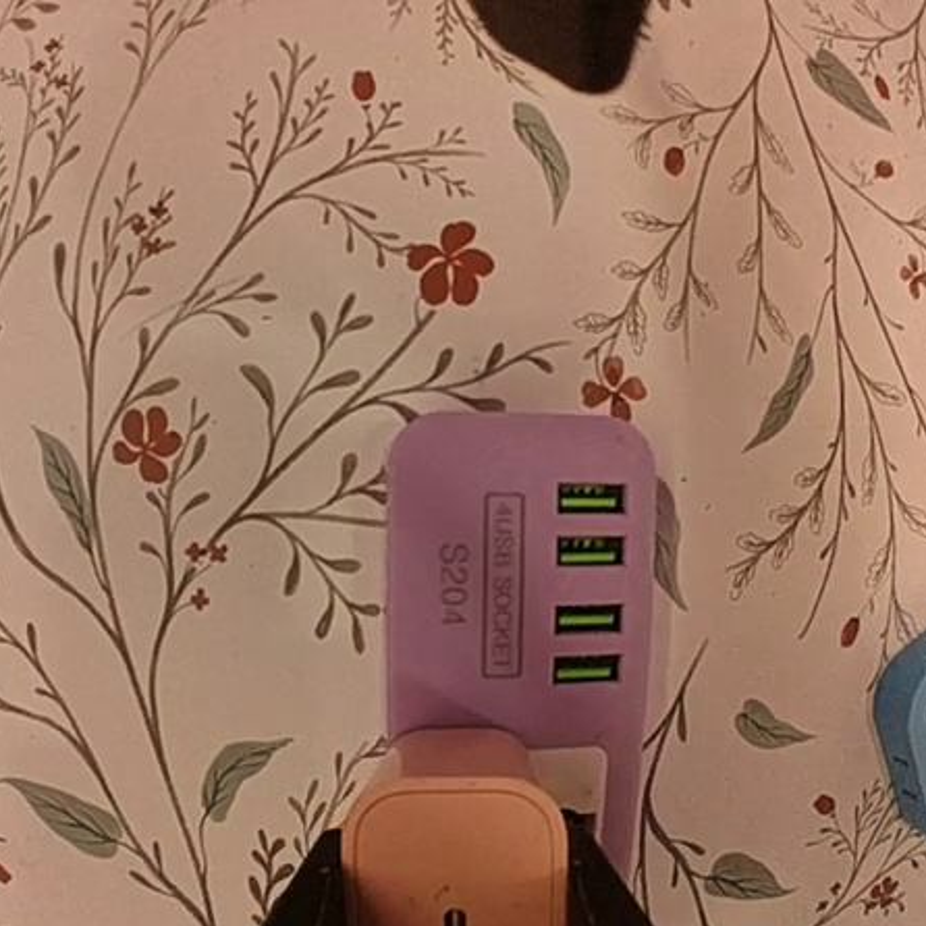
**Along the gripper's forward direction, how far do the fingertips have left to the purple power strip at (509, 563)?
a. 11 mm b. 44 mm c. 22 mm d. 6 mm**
b.

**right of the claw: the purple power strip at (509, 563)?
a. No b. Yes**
b.

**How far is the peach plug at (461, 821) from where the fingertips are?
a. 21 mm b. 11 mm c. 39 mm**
a.

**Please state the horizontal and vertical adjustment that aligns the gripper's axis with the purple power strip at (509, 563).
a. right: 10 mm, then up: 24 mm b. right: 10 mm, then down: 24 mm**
a.

